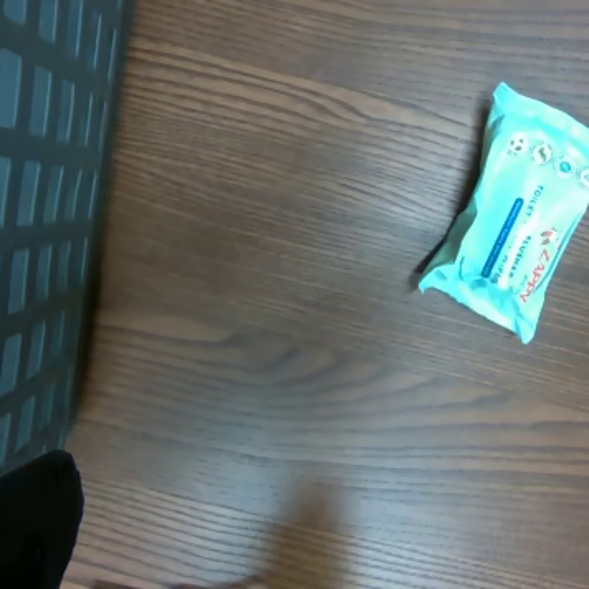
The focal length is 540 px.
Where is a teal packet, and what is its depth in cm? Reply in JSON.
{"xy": [548, 159], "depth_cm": 30.2}
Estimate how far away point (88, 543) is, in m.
0.37
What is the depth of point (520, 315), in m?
0.32
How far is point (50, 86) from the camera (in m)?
0.22
